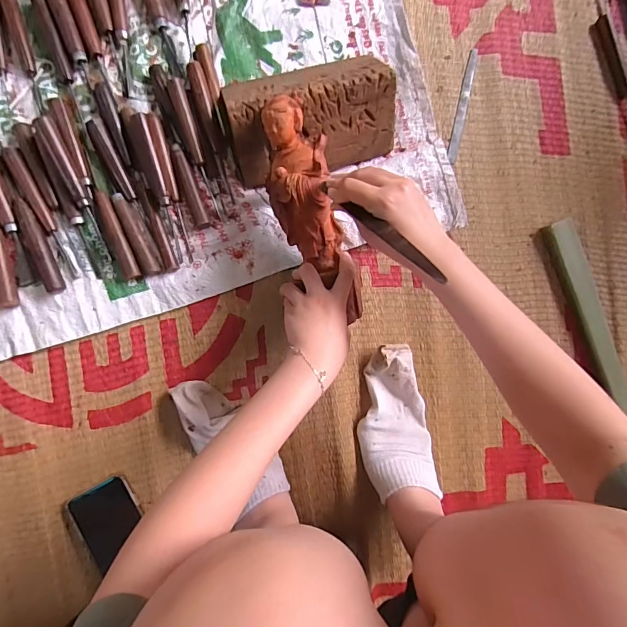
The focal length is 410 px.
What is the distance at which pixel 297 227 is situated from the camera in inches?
18.73

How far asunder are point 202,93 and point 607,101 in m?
0.576

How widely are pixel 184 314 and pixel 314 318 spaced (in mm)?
200

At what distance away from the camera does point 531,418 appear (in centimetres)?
34.9

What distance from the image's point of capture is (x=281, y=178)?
44.7cm

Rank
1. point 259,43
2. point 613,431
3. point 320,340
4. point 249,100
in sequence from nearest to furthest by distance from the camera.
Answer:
point 613,431, point 320,340, point 249,100, point 259,43

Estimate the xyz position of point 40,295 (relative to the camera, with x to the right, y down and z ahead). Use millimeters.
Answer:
(-343, -23, 512)

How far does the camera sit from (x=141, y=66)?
0.518m

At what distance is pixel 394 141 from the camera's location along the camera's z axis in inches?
22.15

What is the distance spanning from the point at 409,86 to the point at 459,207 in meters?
0.176

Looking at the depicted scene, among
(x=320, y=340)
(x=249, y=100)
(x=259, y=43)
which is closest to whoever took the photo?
(x=320, y=340)

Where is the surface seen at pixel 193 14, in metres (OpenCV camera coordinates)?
(-0.154, -0.383, 0.524)

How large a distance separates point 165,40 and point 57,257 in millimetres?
307

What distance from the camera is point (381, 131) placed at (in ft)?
1.744

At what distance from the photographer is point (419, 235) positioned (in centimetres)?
37.6

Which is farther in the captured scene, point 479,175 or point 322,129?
point 479,175

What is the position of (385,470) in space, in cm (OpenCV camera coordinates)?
(9.4, 20.5, 53.1)

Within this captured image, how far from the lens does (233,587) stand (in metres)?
0.153

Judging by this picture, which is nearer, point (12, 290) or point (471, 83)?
point (12, 290)

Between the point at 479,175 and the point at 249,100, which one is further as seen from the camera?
the point at 479,175

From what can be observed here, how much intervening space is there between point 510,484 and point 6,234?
0.760 m

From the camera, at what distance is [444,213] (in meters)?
0.567

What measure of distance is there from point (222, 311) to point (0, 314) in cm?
26.9
